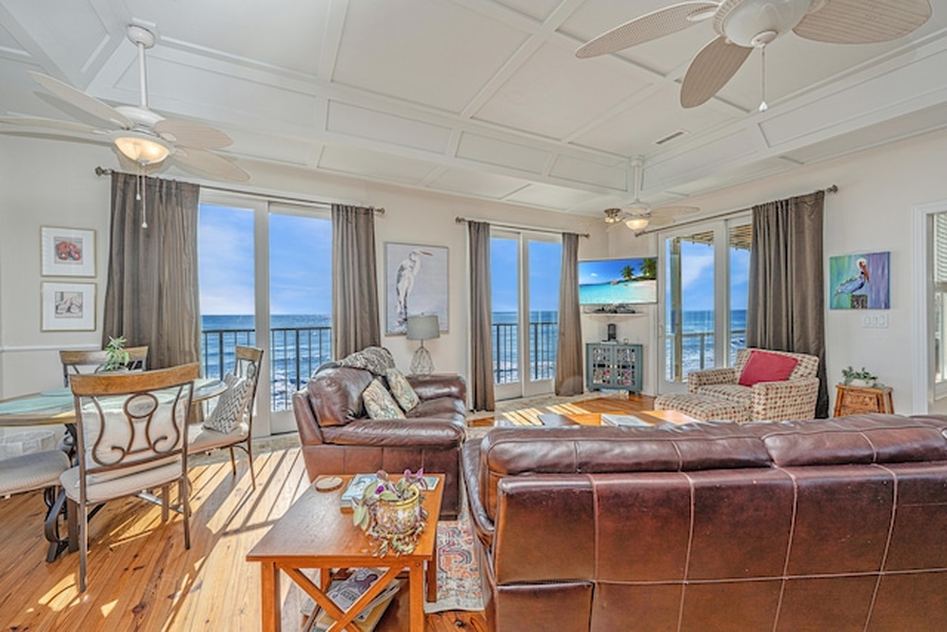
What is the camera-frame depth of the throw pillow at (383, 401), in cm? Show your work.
Edge pixels: (374, 378), (402, 419)
True size parallel to the image plane ≈ 33.8 cm
Size in the image = √((402 - 374)² + (419 - 378)²) = 50 px
Focal length ≈ 390 px
Distance = focal length · true size / size in the image = 390 · 33.8 / 50 = 263.6 cm
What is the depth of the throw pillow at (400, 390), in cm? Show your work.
Edge pixels: (387, 369), (414, 409)
True size parallel to the image plane ≈ 40.2 cm
Size in the image = √((414 - 387)² + (409 - 369)²) = 48 px
Distance = focal length · true size / size in the image = 390 · 40.2 / 48 = 326.6 cm
